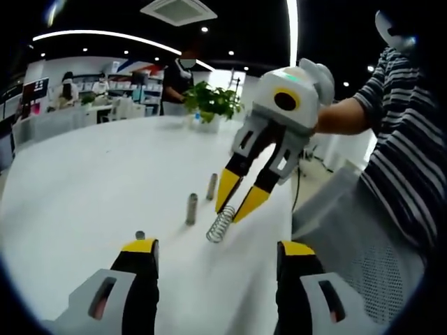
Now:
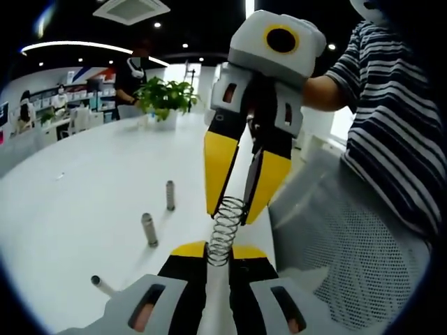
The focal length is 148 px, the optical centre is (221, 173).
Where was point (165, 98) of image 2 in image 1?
[212, 102]
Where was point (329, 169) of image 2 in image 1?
[349, 185]
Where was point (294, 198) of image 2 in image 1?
[316, 209]
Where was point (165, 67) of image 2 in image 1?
[211, 71]
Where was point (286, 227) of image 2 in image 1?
[305, 234]
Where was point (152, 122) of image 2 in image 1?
[197, 123]
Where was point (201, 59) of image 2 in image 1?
[246, 68]
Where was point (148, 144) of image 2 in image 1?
[192, 142]
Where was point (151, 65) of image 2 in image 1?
[198, 68]
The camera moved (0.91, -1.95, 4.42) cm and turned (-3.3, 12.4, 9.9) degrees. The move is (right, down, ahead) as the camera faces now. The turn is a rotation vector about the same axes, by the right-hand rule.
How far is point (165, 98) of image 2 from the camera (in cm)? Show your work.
In image 1: (212, 102)
Lens distortion: too large to triangulate
Estimated depth ~ 72.5 cm
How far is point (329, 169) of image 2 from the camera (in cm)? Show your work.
In image 1: (349, 185)
Lens distortion: too large to triangulate
Estimated depth ~ 20.5 cm
